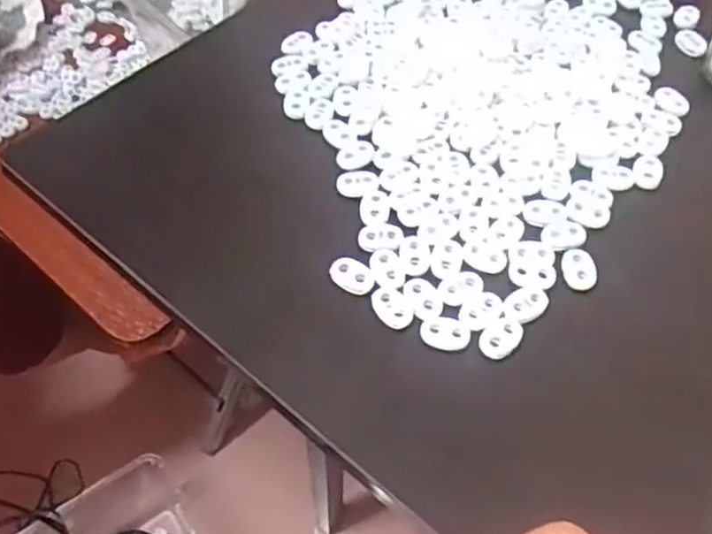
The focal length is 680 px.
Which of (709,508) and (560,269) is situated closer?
(709,508)

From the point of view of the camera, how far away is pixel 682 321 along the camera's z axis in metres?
0.326

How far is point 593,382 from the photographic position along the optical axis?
30.7 cm

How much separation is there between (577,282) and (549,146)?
0.299 ft

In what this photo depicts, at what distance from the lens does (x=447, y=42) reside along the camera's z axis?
1.410 ft

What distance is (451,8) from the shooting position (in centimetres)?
46.0

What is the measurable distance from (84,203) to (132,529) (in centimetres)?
75.9

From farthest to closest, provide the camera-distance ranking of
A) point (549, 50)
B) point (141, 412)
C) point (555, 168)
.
1. point (141, 412)
2. point (549, 50)
3. point (555, 168)

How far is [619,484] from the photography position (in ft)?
0.954

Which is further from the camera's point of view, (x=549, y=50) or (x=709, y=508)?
(x=549, y=50)

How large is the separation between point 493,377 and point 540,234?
85mm

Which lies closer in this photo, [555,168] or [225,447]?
[555,168]

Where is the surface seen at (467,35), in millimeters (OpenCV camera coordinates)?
(71, -147, 434)

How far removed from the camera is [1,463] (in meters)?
1.092

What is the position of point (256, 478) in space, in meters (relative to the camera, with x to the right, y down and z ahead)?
(-0.148, 0.313, 1.013)

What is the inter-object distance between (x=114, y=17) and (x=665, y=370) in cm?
76.1

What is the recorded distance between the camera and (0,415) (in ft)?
3.506

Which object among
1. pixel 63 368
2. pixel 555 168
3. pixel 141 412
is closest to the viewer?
pixel 555 168

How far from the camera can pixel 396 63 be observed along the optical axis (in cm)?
42.2

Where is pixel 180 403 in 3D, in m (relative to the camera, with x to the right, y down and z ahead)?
(-0.260, 0.203, 1.019)

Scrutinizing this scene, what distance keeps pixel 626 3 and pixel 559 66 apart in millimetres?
98

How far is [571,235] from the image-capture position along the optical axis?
1.142ft

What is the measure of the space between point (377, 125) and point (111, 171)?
0.156 meters
